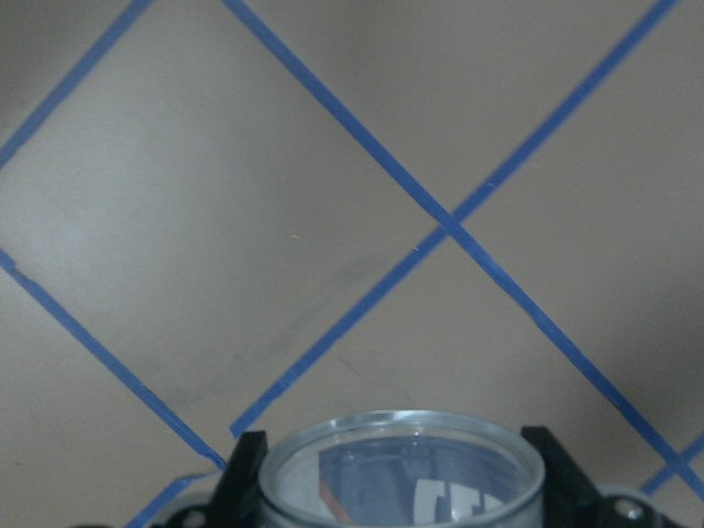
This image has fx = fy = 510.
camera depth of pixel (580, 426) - 37 cm
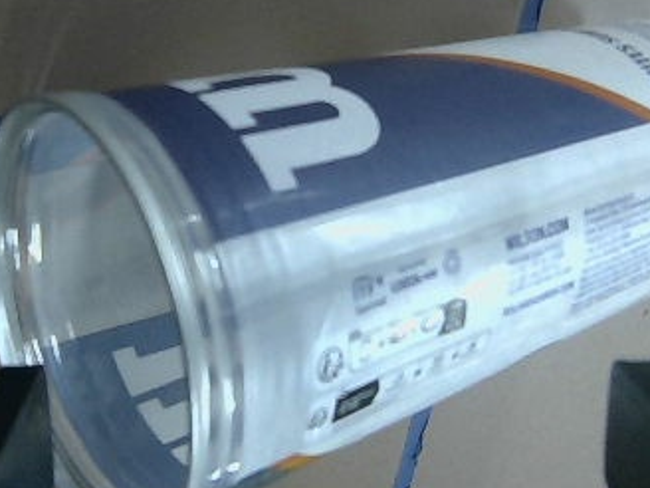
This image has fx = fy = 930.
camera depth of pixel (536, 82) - 19 cm
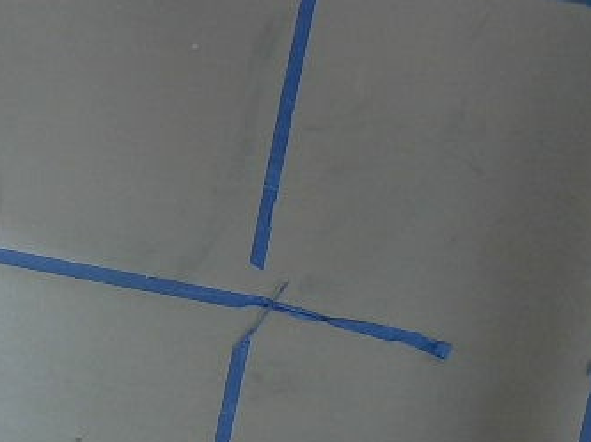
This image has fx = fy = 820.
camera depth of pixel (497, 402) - 56 cm
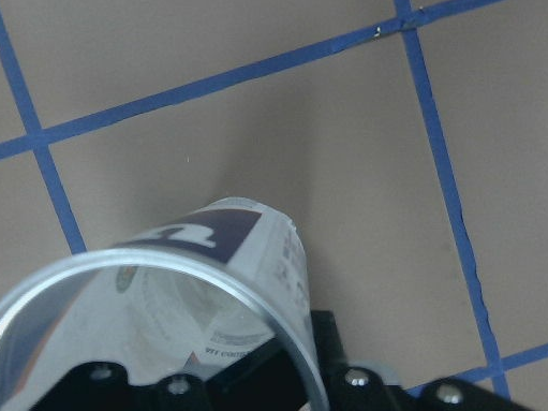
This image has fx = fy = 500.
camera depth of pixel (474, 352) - 34 cm
